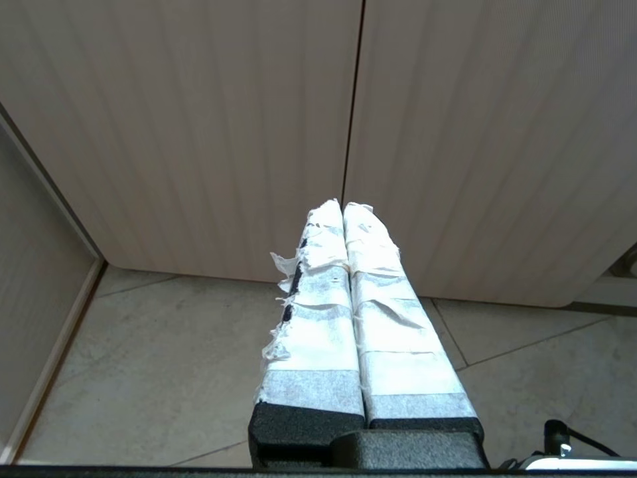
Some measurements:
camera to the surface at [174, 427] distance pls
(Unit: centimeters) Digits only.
70.0
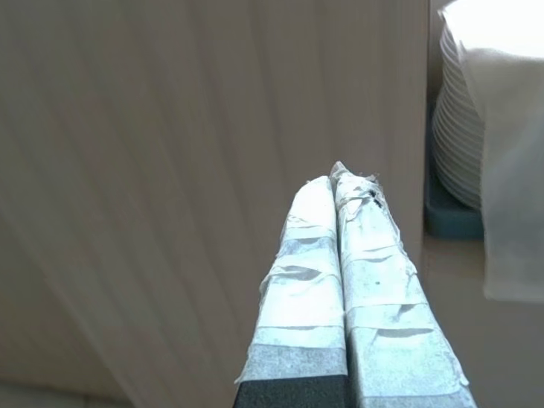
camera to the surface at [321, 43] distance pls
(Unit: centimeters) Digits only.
37.4
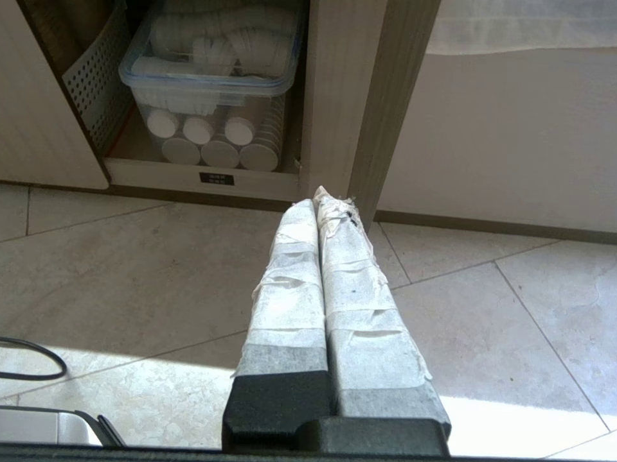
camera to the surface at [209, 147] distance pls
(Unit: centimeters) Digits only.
82.1
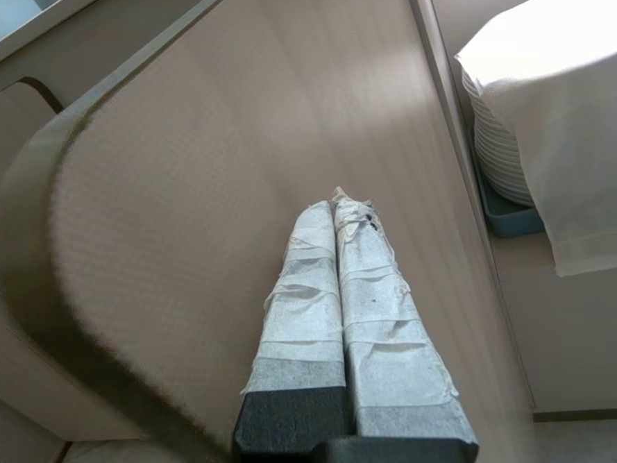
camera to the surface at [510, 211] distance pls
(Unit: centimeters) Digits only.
62.6
